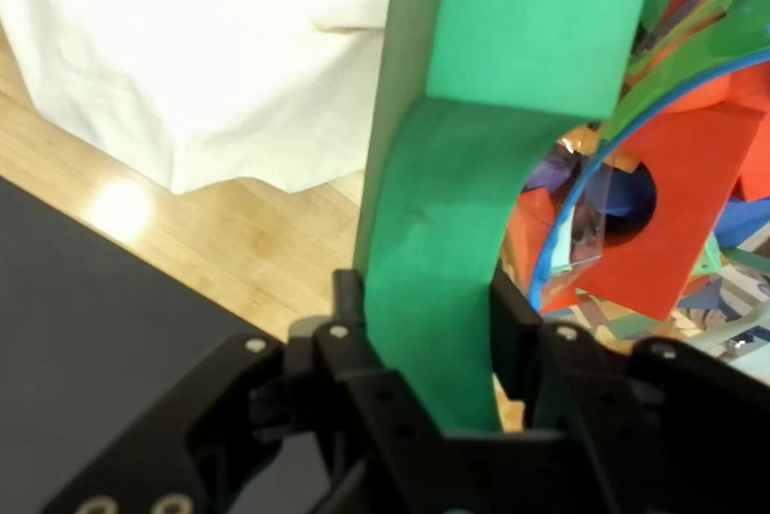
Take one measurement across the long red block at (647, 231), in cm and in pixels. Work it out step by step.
Real span ≈ 15.1 cm
Edges: (615, 302), (704, 108)
Span in the image = √((704 - 615)² + (302 - 108)²) = 213 px
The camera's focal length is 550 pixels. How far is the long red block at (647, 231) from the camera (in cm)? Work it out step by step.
Depth = focal length × real span / span in the image = 550 × 15.1 / 213 = 39.0 cm
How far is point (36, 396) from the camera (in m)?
1.841
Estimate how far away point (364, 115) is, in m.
0.496
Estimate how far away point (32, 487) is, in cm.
203.3
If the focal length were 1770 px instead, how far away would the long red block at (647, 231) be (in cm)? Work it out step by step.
Depth = focal length × real span / span in the image = 1770 × 15.1 / 213 = 125.5 cm
